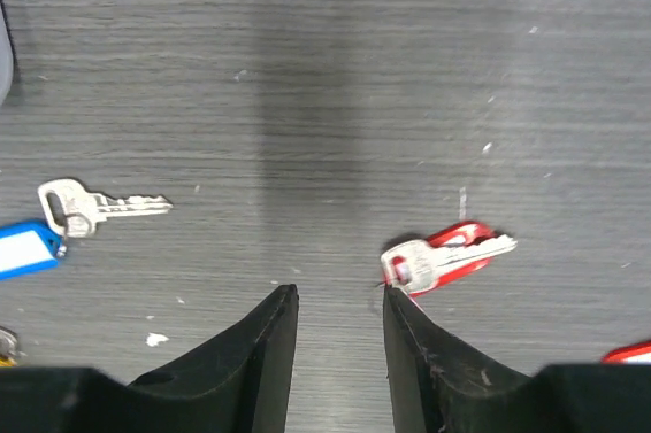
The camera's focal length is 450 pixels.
the red-tagged key located at 419,265 lateral offset from jaws (m; count right as positive)	0.033
forward end effector travel left to the blue-tagged key located at 23,248 (m)	0.037
the red-tagged key located at 419,265 forward offset from the gripper tips along the tool axis (m)	0.031
the blue-tagged key located at 23,248 sideways distance from gripper (m; use signs: + is right)	-0.134
